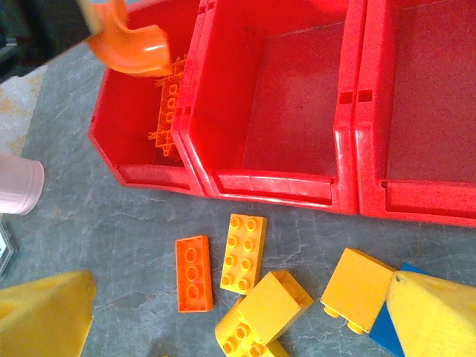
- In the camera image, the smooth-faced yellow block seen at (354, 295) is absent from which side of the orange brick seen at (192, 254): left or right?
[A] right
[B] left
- B
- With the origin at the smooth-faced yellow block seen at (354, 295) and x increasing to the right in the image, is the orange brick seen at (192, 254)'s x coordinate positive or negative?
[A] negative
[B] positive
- A
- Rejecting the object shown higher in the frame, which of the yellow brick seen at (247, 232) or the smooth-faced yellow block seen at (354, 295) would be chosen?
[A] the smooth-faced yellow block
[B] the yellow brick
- A
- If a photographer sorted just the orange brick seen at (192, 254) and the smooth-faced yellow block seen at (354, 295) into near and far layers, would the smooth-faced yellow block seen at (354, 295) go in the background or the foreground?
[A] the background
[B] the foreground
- B
